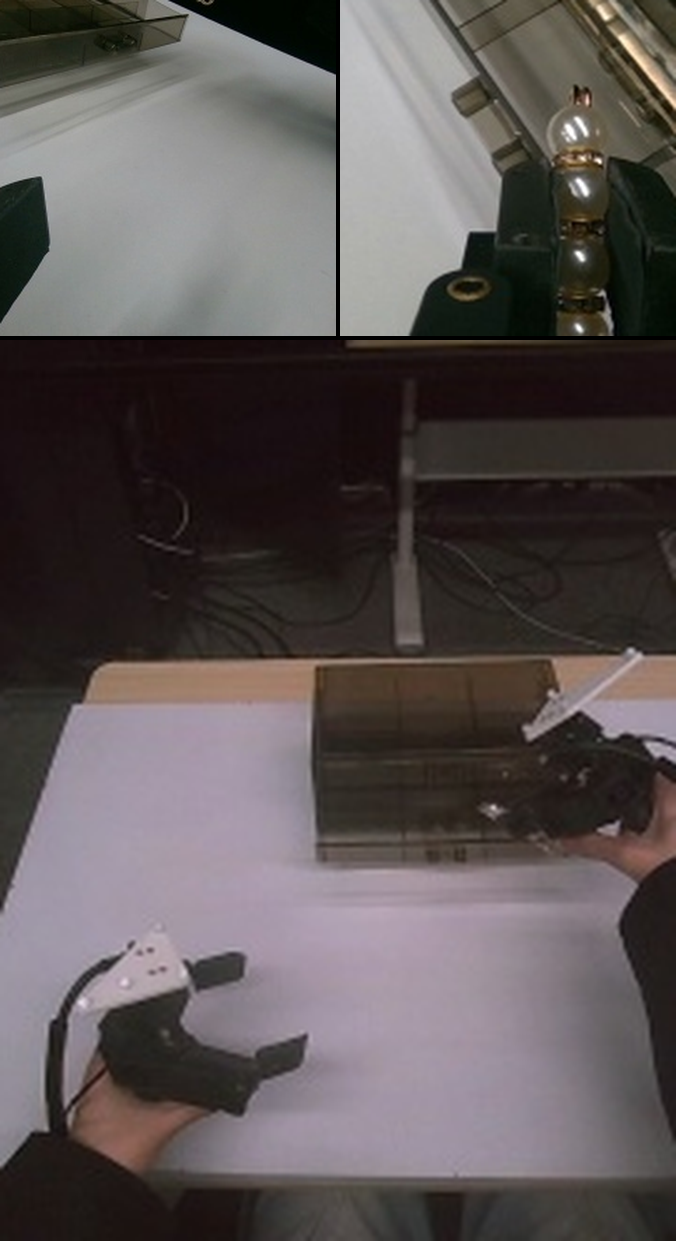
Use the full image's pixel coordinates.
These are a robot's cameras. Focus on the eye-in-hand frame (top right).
Depth comparison of the point at 470,327 and the pearl hairpin at 580,237: the farther is the pearl hairpin at 580,237.
Along the camera's viewing axis, the point at 657,217 is 2.9 inches out.
From the lens, the point at 517,76 is about 9.1 inches away.
